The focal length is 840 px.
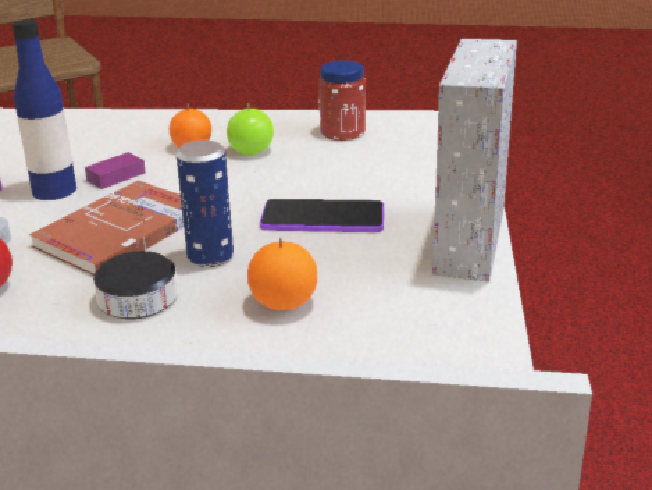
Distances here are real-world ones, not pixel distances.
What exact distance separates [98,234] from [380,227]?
0.33m

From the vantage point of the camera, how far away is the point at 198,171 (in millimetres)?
862

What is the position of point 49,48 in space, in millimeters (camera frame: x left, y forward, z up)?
(928, 2716, 660)

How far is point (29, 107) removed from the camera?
101.2cm

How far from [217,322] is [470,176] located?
0.943ft

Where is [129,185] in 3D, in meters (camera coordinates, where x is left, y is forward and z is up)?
(0.254, 1.072, 0.076)

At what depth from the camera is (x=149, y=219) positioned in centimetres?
99.1

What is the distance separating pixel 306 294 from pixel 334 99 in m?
0.44

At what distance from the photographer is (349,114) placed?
3.940ft

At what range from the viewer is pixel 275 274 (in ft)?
2.67

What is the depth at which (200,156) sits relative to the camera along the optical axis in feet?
2.82

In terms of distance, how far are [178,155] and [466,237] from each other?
30.8 centimetres

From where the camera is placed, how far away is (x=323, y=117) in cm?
121.7

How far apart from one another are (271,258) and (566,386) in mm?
327

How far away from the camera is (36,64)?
3.291ft

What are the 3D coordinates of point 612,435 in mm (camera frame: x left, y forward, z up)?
(-568, 1780, -377)

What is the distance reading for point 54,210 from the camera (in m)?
1.05
